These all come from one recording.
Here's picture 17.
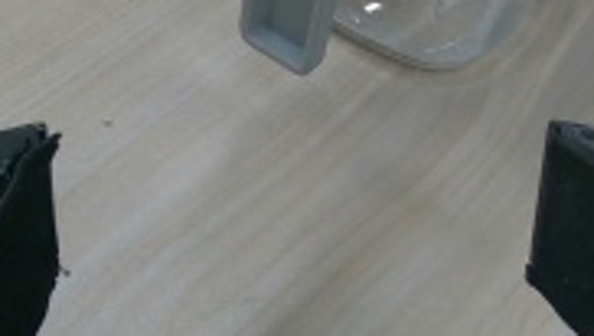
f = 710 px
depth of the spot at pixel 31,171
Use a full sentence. Along the camera's viewing axis, the spot at pixel 31,171 is 8.8 cm out.
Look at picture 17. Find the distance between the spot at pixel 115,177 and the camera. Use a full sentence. The z-distance from the camera to the spot at pixel 115,177 is 17.8 cm.
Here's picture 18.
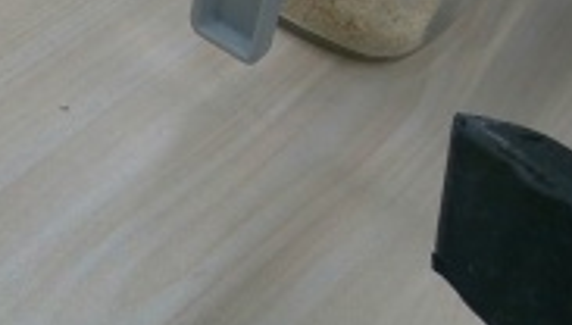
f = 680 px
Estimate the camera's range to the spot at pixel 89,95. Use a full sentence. The distance between the lens and the spot at pixel 89,95 is 19.0 cm.
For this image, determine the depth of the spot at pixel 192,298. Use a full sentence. The z-distance from the camera to the spot at pixel 192,298 is 16.3 cm.
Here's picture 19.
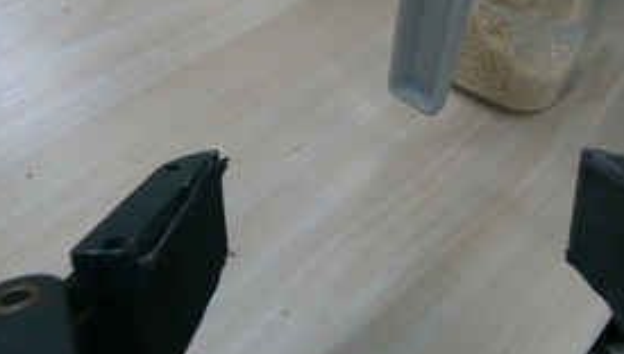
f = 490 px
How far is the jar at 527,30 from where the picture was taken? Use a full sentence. The camera is separated from the jar at 527,30 by 16.5 cm.
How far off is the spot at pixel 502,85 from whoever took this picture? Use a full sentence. Measured from the camera, the spot at pixel 502,85 is 18.7 cm away.
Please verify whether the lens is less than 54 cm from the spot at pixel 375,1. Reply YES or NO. YES.
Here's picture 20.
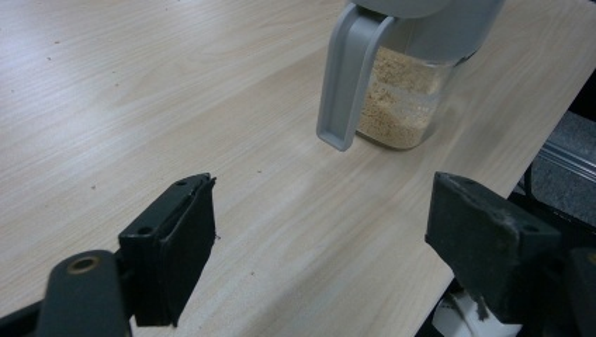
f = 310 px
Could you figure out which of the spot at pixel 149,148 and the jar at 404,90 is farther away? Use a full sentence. In this photo, of the spot at pixel 149,148 and the jar at 404,90, the more distant one is the spot at pixel 149,148.
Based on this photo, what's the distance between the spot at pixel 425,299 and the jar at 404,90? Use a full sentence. The distance from the spot at pixel 425,299 to the jar at 404,90 is 11.0 cm.
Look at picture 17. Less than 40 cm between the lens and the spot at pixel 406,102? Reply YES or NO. YES.
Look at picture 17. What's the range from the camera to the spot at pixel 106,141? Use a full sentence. The spot at pixel 106,141 has a depth from the camera of 18.4 cm.
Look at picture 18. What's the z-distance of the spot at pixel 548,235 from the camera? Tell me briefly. The spot at pixel 548,235 sits 8.5 cm from the camera.
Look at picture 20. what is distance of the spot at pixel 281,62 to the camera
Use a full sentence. From the lens, the spot at pixel 281,62 is about 27.4 cm away.
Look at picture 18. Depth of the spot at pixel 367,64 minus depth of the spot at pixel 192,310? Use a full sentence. Seen from the camera, the spot at pixel 367,64 lies further off than the spot at pixel 192,310 by about 5.5 cm.
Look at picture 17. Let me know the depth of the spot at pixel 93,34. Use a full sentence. The range from the camera to the spot at pixel 93,34 is 20.5 cm.
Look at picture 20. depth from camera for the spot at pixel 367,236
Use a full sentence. From where the picture was taken, the spot at pixel 367,236 is about 16.9 cm away.
